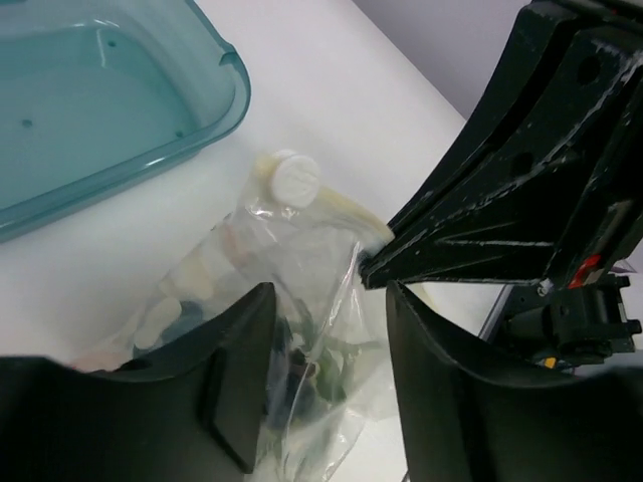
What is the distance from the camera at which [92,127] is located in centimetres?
38.5

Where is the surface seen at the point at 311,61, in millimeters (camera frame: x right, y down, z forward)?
(-21, -253, 548)

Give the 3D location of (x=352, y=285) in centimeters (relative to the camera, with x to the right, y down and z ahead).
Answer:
(1.1, 1.9, 17.2)

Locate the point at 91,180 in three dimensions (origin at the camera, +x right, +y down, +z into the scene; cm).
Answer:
(-17.3, -4.5, 28.7)

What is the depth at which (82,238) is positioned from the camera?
1.132ft

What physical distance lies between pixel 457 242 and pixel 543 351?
37.7 centimetres

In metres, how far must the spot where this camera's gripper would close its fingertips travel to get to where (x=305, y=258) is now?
0.027

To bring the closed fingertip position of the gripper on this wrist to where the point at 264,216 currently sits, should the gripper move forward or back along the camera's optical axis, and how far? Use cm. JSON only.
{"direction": "forward", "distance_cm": 2.1}

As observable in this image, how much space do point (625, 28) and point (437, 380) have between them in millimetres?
120

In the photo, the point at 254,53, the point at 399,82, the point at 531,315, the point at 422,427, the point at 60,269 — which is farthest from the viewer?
the point at 399,82

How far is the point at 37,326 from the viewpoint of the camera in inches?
12.11

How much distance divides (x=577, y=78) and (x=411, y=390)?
0.105 m

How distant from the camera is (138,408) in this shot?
0.049 meters

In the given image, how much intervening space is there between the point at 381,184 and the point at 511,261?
0.357m

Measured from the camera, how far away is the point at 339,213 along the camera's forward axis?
0.554ft

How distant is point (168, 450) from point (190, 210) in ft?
1.182

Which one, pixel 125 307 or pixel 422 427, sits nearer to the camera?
pixel 422 427

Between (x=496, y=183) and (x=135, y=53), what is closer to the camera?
(x=496, y=183)

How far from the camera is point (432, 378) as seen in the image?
0.079 metres

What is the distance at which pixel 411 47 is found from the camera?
65.9cm

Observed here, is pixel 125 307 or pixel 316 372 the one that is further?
pixel 125 307

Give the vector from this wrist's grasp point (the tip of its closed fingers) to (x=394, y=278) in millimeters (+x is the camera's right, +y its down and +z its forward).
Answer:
(29, -3, 23)

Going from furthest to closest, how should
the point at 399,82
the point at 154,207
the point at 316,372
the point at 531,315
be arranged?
the point at 399,82 → the point at 531,315 → the point at 154,207 → the point at 316,372

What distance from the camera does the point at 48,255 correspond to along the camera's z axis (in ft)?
1.080

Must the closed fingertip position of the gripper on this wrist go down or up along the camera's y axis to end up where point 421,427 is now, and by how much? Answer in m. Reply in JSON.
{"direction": "down", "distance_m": 0.022}

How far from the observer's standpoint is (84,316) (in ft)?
1.062

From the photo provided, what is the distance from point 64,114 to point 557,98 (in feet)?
1.386
